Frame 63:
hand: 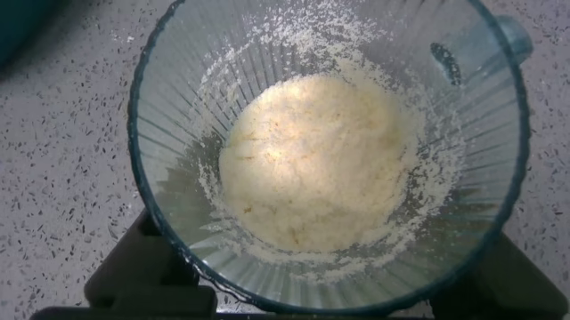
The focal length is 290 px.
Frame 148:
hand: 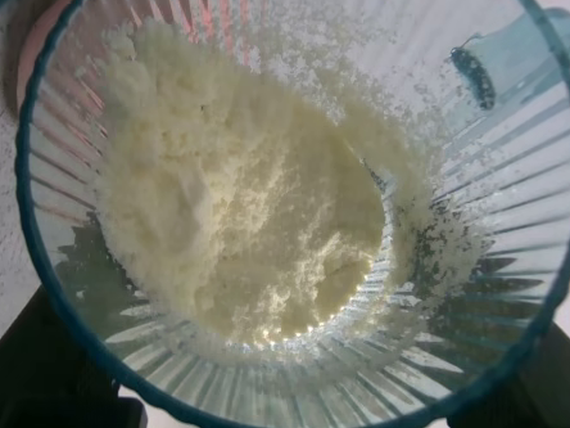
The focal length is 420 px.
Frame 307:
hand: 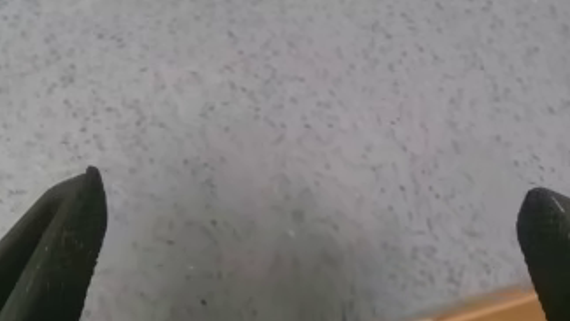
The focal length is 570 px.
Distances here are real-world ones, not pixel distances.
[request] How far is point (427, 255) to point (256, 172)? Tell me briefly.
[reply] Just about 0.11 metres.
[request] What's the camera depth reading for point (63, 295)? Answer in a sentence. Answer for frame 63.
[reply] The camera is 0.16 metres from point (63, 295).
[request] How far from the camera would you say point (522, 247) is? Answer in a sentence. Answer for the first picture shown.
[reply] I'd estimate 0.15 metres.
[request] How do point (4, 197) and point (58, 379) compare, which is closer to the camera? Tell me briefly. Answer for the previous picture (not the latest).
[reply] Should be point (58, 379).
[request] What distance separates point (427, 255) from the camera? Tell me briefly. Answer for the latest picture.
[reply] Depth: 0.32 metres.
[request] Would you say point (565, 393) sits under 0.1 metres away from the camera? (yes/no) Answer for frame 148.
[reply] yes
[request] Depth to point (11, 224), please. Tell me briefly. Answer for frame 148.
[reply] Looks like 0.28 metres.
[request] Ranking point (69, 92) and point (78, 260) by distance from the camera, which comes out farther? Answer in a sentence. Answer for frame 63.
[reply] I'd go with point (69, 92).
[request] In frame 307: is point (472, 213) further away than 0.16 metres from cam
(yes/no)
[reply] yes
